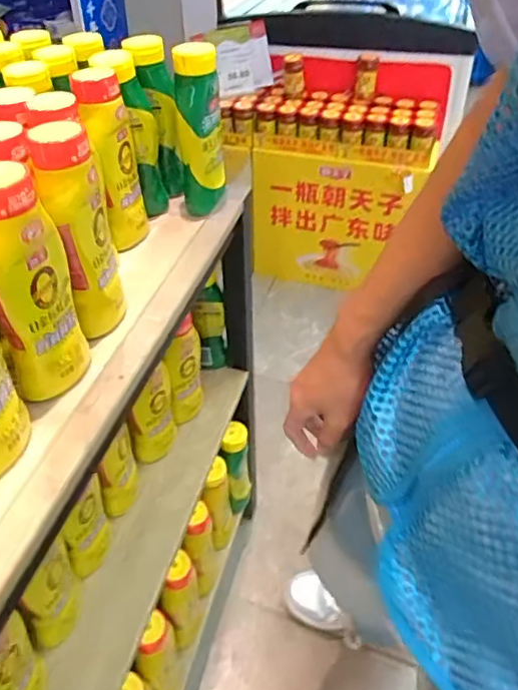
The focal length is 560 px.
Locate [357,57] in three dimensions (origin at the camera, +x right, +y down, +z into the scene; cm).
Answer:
(29.2, -86.0, 156.8)

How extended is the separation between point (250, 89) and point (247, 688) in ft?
4.992

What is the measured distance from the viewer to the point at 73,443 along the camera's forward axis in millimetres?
475

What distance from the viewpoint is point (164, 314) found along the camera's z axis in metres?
0.614

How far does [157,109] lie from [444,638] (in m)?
0.623

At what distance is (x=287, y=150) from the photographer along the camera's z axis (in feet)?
5.418

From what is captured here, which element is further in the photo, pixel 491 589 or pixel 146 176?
pixel 146 176

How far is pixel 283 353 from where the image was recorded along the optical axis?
176.7 cm

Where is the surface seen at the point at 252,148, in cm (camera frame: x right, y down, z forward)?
(-2.0, -62.4, 168.2)

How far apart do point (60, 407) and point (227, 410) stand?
483 millimetres

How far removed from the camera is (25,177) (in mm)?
413

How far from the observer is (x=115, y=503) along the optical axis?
82.1cm

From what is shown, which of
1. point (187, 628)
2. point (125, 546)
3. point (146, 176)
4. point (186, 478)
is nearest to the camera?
point (146, 176)

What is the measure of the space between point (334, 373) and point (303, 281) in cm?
148.3

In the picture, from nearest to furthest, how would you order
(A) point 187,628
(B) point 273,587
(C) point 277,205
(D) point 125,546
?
(D) point 125,546, (A) point 187,628, (B) point 273,587, (C) point 277,205

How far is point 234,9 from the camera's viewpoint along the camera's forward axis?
1.751m

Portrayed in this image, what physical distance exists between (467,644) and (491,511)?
0.110 m

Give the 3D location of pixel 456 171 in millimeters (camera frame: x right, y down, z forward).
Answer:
(140, -126, 393)

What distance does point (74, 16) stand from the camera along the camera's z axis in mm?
1650

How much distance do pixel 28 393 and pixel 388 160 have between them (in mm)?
1322

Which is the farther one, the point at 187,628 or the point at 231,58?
the point at 231,58

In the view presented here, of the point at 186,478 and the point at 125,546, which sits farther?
the point at 186,478

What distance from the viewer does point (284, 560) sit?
51.50 inches
